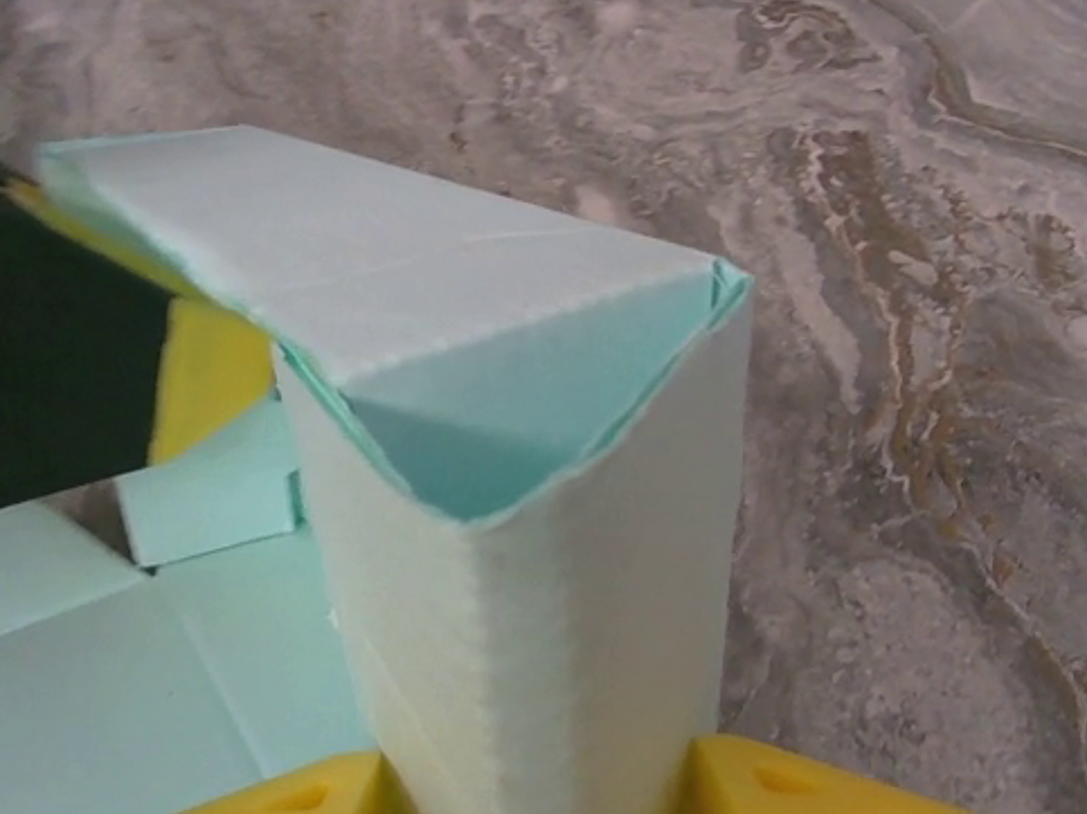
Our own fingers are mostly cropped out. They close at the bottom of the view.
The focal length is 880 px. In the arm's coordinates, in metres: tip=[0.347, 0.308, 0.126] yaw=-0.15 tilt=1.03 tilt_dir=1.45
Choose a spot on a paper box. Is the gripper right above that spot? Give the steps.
Paper box: pixel (527, 590)
Going straight down, the gripper lands at: (539, 787)
Offset right in the picture ~ 0.001 m
Offset up in the picture ~ 0.005 m
Picture right, in the arm's axes = (cos(yaw), sin(yaw)) = (cos(-0.15), sin(-0.15)) = (0.989, -0.149)
Picture up, in the arm's axes = (-sin(yaw), cos(yaw)) = (0.149, 0.989)
Move = offset right * picture right + offset up * picture up = 0.001 * (0.989, -0.149) + 0.005 * (0.149, 0.989) = (0.002, 0.005) m
New position = tip + move = (0.347, 0.308) + (0.002, 0.005) = (0.349, 0.313) m
Distance to move = sqrt(0.002**2 + 0.005**2) = 0.005 m
Lined up (within 0.02 m)? 0.005 < 0.02, so yes
